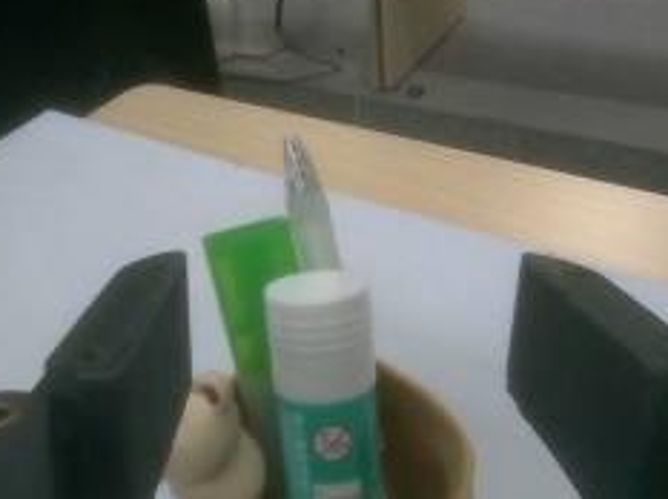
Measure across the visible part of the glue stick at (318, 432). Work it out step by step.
Actual size: about 2.3 cm
Edges: (281, 436), (375, 426)
Apparent size = sqrt((375 - 281)^2 + (436 - 426)^2) = 95 px
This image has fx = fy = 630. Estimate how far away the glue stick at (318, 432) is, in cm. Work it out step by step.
Distance = focal length * actual size / apparent size = 630 * 2.3 / 95 = 15.3 cm
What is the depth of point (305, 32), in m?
2.186
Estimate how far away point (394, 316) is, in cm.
29.7
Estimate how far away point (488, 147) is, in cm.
156.6
